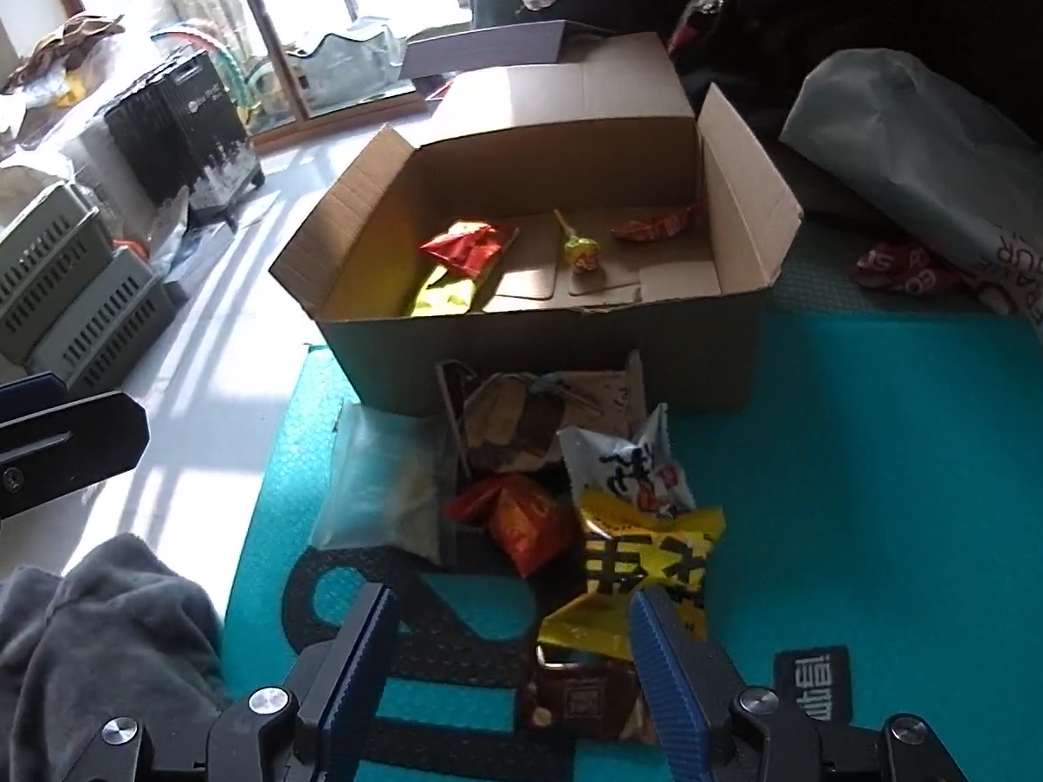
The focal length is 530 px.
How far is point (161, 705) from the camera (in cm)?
19.7
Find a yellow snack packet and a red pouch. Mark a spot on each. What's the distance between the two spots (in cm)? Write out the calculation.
Yellow snack packet: pixel (633, 552), depth ≈ 21.0 cm
Red pouch: pixel (527, 520), depth ≈ 23.8 cm
Offset in the image plane ≈ 4.4 cm
Depth offset = 23.8 − 21.0 = 2.8 cm
Total distance = √(offset in the image plane² + depth offset²) = √(4.4² + 2.8²) = 5.2 cm
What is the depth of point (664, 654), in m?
0.093
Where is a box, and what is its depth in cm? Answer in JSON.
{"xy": [599, 137], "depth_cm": 36.7}
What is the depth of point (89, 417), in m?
0.087
